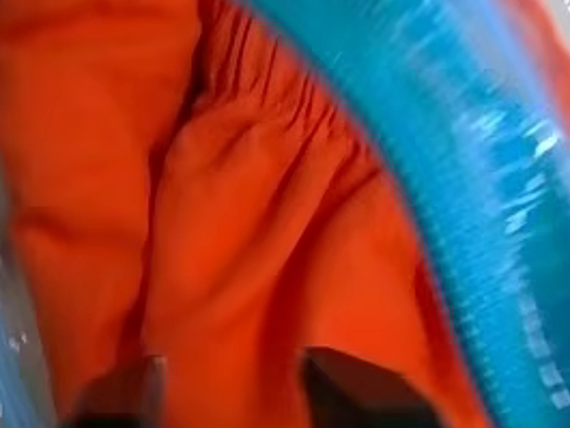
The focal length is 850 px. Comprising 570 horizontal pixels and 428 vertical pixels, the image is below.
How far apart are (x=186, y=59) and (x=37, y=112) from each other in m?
0.03

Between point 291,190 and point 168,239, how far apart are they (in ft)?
0.09

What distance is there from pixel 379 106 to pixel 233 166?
0.132ft

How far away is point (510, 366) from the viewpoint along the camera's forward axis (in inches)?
3.85

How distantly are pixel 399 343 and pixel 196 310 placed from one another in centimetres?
3.6

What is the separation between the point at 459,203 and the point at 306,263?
0.05 metres

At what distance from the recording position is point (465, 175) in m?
0.10

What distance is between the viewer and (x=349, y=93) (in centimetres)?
11.5

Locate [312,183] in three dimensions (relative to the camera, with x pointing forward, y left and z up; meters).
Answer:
(0.149, -0.005, 0.005)

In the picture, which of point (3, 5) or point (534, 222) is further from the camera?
point (3, 5)

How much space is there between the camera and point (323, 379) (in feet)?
0.28

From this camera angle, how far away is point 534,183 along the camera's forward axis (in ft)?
0.31

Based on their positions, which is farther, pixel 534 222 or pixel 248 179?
pixel 248 179

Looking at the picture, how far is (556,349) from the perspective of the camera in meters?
0.10

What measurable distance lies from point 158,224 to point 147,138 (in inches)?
0.64

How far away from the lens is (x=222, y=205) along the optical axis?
138mm

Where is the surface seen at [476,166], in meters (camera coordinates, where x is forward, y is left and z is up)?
(0.097, -0.021, 0.005)

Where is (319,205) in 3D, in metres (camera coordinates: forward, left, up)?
(0.153, -0.006, 0.001)

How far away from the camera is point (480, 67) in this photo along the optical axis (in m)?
0.10

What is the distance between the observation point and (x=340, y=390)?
0.271ft

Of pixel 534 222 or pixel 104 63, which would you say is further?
pixel 104 63
